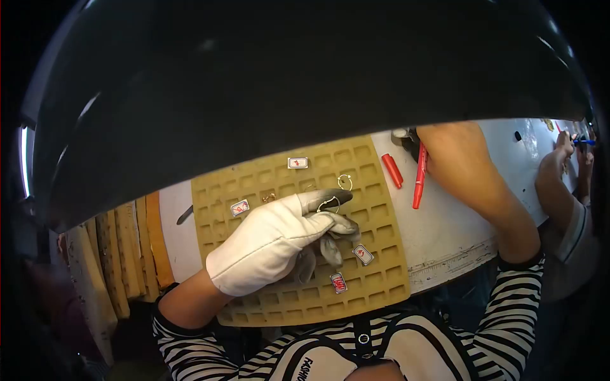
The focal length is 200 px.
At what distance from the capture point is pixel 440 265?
201 mm

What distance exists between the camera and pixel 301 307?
0.202 metres

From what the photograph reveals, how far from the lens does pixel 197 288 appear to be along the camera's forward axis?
0.501ft

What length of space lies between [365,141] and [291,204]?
13.5 cm

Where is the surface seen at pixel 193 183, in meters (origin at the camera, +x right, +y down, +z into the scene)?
(-0.169, -0.012, 0.251)

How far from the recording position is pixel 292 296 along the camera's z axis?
0.207 meters

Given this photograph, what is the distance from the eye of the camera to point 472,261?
0.190 meters

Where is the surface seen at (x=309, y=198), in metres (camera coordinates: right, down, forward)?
(0.001, 0.006, 0.166)

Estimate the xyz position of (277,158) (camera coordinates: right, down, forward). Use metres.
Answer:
(-0.039, -0.042, 0.244)

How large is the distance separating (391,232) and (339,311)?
112mm

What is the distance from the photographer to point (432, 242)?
209 mm

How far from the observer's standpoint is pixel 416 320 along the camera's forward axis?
0.180m

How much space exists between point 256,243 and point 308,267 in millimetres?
56

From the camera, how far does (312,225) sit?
15.5 cm

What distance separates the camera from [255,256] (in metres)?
0.138

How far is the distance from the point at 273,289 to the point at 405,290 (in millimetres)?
160

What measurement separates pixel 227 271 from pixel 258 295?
3.96 inches

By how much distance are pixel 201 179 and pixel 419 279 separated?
1.070 ft
